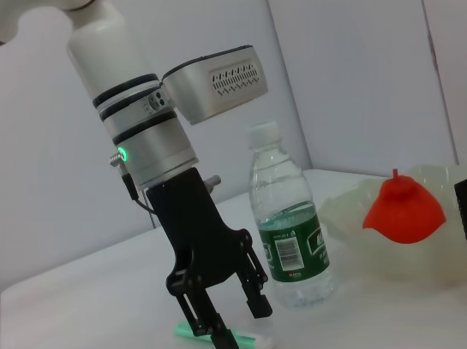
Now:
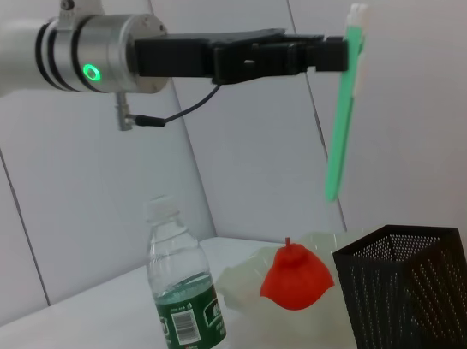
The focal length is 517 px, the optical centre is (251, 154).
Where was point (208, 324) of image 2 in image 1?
[312, 252]
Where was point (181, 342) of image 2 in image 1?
[284, 268]
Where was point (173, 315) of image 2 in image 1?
[276, 241]
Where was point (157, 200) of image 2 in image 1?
[259, 126]
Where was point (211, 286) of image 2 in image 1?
[314, 216]
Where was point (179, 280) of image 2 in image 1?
[282, 208]
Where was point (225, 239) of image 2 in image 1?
[323, 171]
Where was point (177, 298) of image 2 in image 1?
[280, 226]
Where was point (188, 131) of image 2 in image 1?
[286, 60]
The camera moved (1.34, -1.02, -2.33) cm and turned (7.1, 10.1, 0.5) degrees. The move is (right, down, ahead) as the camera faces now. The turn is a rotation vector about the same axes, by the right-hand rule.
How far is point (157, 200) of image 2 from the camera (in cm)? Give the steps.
Match in image 1: (259, 126)
Lens distortion: small
With the camera's turn undone = (259, 126) rotated by (-7.1, -10.1, -0.5) degrees = (167, 191)
Disparity in x = 167 - 157 = 10 px
Pixels from centre = 167 - 251 = -84 px
Depth = (focal length · move right - pixels from centre · move ahead) / disparity = (517 · 1.34 - (-84) · (-2.33)) / 10 = (692.78 - 195.72) / 10 = 497.06 / 10 = 49.7 cm
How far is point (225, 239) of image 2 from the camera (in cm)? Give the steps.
Match in image 1: (323, 171)
Lens distortion: small
With the camera's turn undone = (323, 171) rotated by (-7.1, -10.1, -0.5) degrees = (232, 235)
Disparity in x = 232 - 225 = 7 px, too small to triangulate
Depth ≈ 102.1 cm
